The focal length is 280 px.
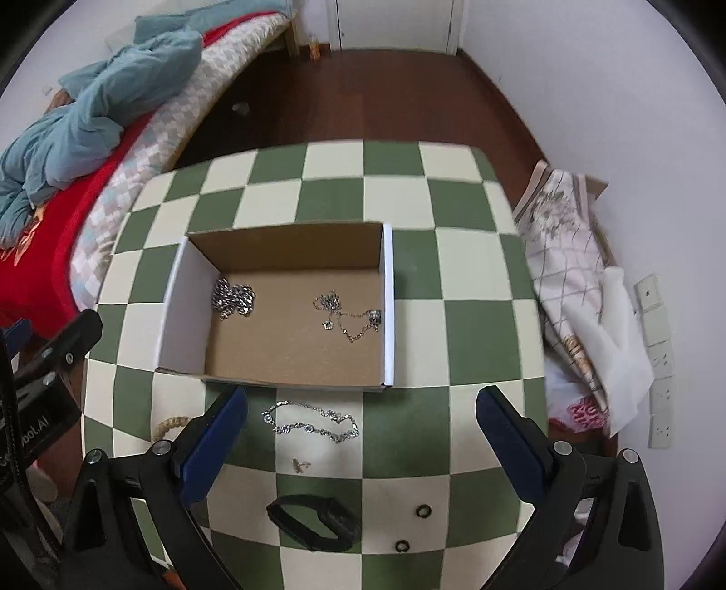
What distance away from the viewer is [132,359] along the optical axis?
246 millimetres

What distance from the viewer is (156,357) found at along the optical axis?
0.570ft

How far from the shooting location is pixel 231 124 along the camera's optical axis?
1.07 metres

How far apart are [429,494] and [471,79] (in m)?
1.99

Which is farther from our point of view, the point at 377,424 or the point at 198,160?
the point at 198,160

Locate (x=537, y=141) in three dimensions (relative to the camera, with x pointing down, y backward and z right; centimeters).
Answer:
(-72.2, -87.2, 76.4)

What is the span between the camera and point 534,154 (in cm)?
90.3

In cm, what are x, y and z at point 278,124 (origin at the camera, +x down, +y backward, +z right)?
(-83.8, -103.5, -37.6)

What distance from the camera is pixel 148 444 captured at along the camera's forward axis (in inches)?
8.41

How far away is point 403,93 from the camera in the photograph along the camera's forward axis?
43.77 inches

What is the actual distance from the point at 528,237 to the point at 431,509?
606mm

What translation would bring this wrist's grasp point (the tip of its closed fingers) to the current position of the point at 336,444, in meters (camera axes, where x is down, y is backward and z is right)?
(0.080, -0.090, -0.022)

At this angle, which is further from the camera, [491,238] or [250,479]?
[491,238]

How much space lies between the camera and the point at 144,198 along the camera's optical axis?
1.093ft

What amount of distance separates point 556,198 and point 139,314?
0.82 m

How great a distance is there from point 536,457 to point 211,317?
0.29m

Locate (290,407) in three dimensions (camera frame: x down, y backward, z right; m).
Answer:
(0.087, -0.231, -0.062)

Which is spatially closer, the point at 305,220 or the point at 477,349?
the point at 477,349

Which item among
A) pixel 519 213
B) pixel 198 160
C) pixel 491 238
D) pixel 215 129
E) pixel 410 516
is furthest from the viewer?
pixel 215 129

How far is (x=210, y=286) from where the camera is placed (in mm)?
256

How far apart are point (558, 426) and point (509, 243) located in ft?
2.09

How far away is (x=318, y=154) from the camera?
0.33m

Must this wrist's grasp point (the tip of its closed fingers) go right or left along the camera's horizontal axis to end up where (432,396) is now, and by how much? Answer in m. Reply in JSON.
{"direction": "right", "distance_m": 0.061}

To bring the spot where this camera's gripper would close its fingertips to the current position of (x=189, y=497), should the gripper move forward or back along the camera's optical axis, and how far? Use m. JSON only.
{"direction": "back", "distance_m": 0.073}

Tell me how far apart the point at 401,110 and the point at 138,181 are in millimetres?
1132

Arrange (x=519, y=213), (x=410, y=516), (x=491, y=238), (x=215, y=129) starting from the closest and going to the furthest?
(x=410, y=516) → (x=491, y=238) → (x=519, y=213) → (x=215, y=129)

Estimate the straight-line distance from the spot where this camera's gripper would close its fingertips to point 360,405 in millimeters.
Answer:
111
